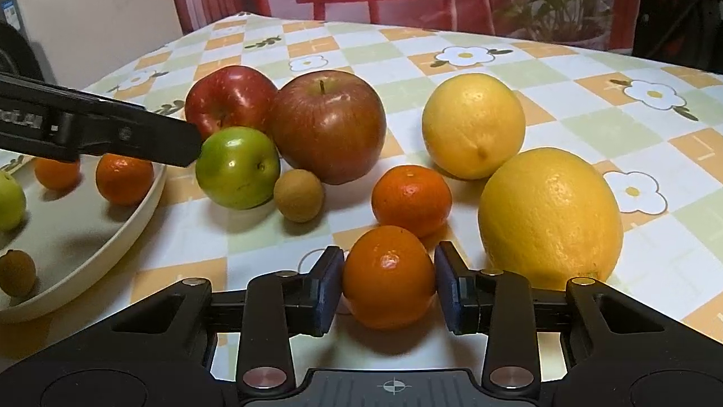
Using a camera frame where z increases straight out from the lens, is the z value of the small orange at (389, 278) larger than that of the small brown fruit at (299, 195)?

no

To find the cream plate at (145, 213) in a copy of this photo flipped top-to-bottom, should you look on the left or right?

left

